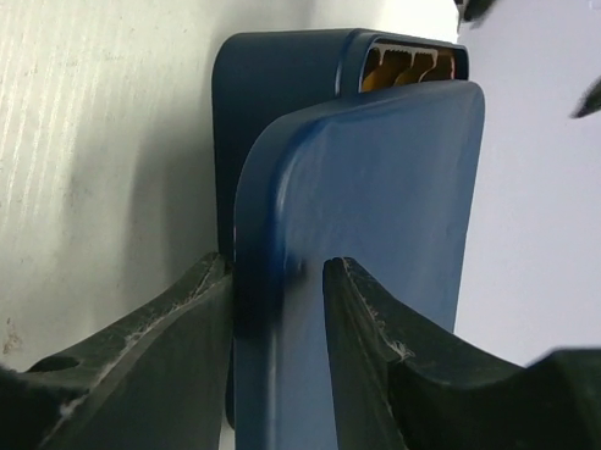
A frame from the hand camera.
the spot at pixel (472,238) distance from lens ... 22 inches
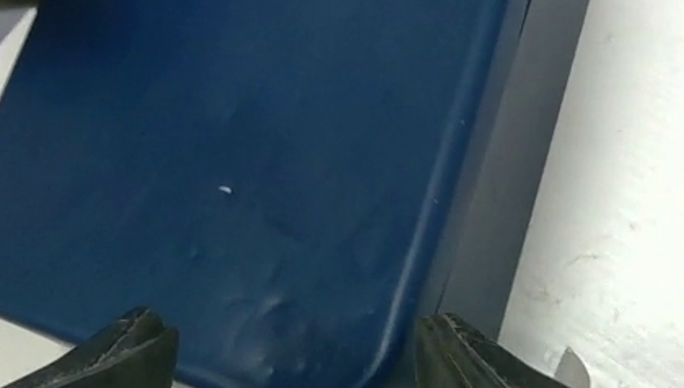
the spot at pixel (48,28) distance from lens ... 10 inches
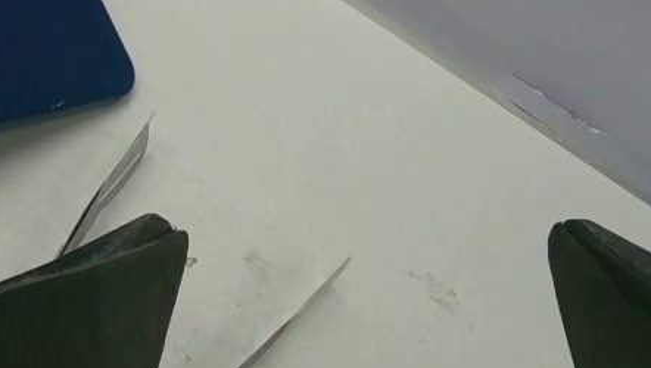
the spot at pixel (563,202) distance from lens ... 20 inches
